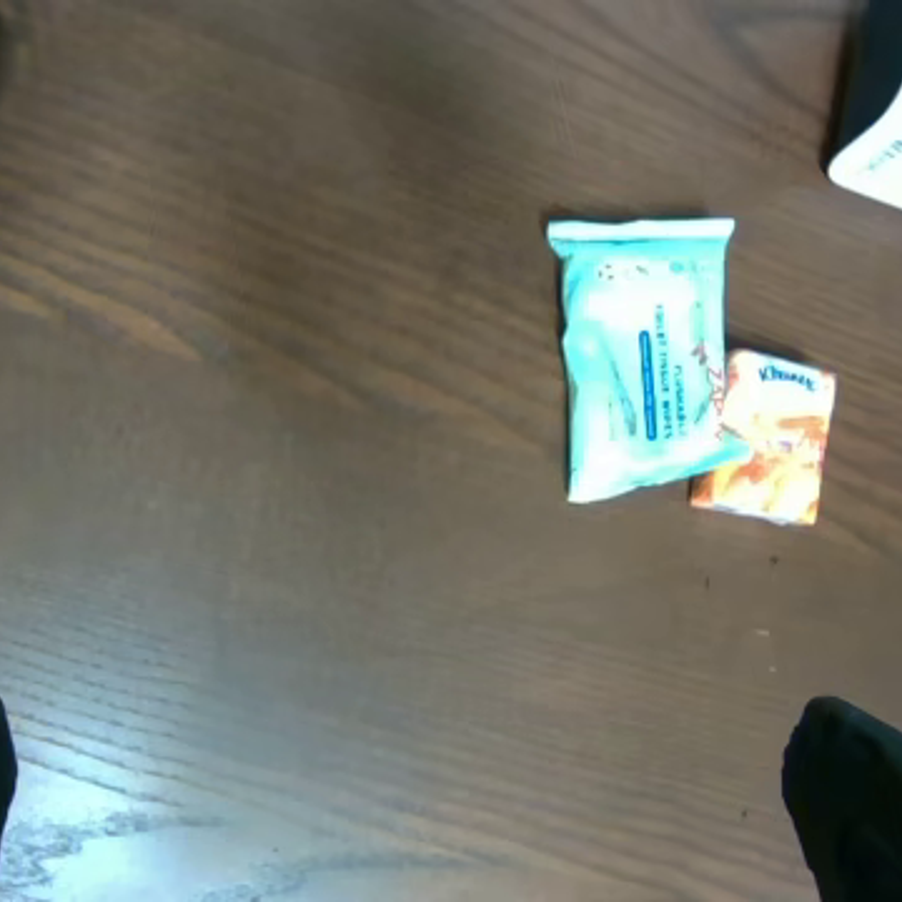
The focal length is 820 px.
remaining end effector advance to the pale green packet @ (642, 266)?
about 29.8 centimeters

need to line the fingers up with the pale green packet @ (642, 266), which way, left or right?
right

